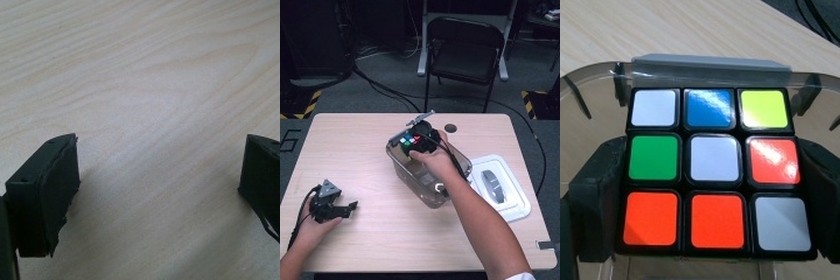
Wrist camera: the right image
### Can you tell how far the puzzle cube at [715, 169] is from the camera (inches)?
3.5 in

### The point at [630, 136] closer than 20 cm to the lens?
yes

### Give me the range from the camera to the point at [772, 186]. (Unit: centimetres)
8.6 cm

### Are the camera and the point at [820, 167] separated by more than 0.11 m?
no

